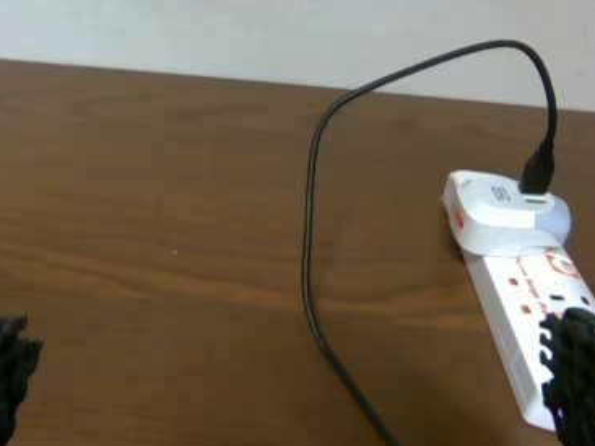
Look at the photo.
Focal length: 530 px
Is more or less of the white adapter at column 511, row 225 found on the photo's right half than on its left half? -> More.
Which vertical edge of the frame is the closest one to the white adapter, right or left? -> Right.
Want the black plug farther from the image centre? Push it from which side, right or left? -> Left.
